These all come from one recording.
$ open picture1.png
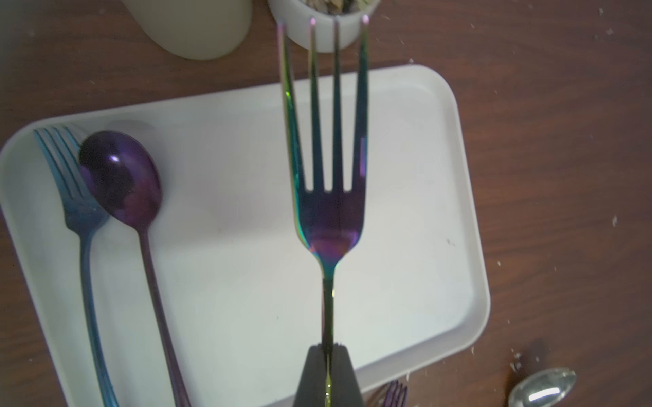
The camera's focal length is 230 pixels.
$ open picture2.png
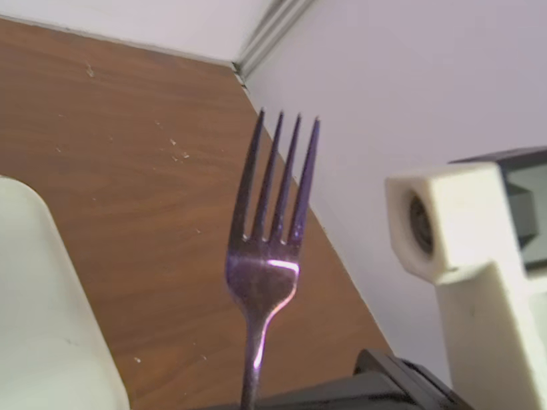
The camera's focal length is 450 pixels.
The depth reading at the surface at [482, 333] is 15 cm.
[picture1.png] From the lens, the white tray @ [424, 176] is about 21 cm away.
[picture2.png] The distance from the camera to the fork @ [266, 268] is 15 cm.
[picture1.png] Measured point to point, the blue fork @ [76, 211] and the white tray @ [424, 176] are 26 cm apart.
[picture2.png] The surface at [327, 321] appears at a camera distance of 61 cm.
